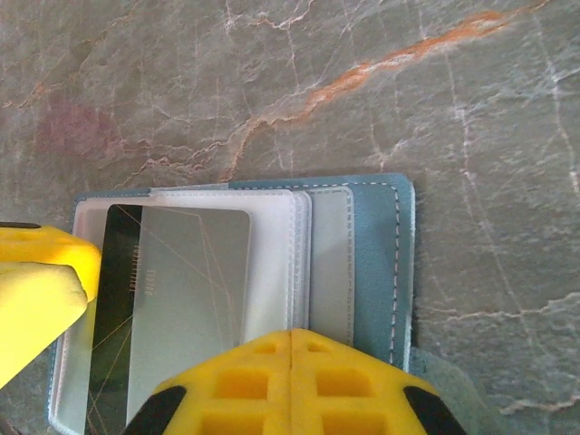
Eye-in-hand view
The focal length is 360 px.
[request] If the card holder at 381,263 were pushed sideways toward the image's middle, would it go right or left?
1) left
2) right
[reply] 1)
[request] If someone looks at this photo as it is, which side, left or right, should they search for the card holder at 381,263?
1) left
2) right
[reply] 2)
